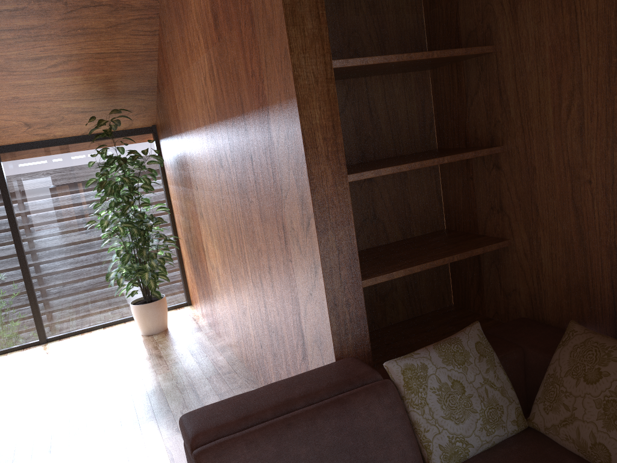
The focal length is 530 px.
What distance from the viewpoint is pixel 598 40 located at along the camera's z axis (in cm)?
164

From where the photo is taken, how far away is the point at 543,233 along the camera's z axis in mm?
1998

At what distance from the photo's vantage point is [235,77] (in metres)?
2.24

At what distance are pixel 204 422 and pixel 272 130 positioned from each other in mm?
1034

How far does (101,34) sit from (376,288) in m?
2.38

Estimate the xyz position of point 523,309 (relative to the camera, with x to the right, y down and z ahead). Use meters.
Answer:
(0.84, 0.31, 2.18)

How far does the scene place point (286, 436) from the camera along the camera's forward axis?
1.45 metres

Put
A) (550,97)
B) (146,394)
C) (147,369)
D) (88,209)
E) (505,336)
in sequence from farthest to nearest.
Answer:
1. (88,209)
2. (147,369)
3. (146,394)
4. (505,336)
5. (550,97)

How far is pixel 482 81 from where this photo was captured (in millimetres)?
2116

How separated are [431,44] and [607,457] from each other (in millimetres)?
1724

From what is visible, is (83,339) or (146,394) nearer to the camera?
(146,394)

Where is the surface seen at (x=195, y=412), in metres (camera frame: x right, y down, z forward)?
(-0.36, 0.53, 1.59)

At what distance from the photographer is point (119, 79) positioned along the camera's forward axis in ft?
12.3

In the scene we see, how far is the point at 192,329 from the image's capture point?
4.04 metres

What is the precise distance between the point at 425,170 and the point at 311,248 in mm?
853

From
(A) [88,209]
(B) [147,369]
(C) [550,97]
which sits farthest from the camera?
(A) [88,209]

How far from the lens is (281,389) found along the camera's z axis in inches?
65.0

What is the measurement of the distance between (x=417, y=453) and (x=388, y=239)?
41.7 inches

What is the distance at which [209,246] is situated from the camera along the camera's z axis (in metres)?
3.44

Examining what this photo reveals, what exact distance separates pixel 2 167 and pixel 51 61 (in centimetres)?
107

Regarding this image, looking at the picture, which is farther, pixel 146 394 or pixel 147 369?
pixel 147 369

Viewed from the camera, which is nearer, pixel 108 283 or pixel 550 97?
pixel 550 97

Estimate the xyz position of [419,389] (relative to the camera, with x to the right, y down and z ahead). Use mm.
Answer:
(308, 464, 1604)
